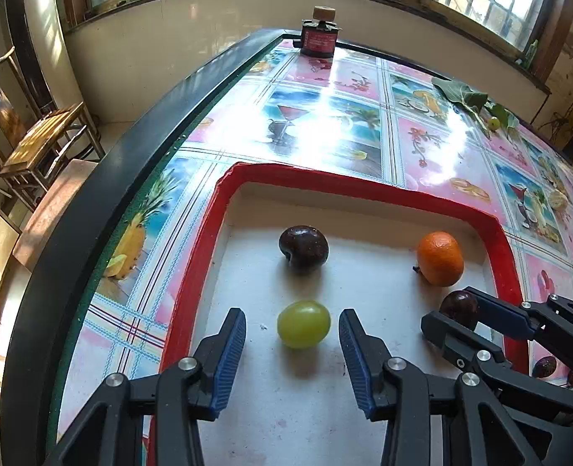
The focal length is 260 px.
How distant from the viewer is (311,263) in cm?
12.9

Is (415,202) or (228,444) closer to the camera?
(228,444)

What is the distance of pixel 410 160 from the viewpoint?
0.698ft

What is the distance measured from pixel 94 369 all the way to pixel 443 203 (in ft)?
0.811

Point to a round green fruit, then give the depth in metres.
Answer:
(303, 323), 0.112 metres

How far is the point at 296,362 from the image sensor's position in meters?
0.118

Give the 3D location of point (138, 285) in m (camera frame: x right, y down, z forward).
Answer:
(-0.091, 0.031, 0.137)

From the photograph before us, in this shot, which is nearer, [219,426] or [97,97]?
[219,426]

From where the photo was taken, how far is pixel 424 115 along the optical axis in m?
0.269

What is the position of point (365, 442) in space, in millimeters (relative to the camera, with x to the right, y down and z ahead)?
(40, 107, 95)

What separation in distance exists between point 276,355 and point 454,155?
0.265 m

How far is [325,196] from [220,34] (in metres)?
1.217

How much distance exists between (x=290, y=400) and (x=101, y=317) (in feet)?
0.403

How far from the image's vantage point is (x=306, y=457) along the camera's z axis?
0.297ft

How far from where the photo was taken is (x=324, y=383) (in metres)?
0.113

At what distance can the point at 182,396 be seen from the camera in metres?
0.060

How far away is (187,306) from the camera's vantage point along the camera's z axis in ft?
0.362
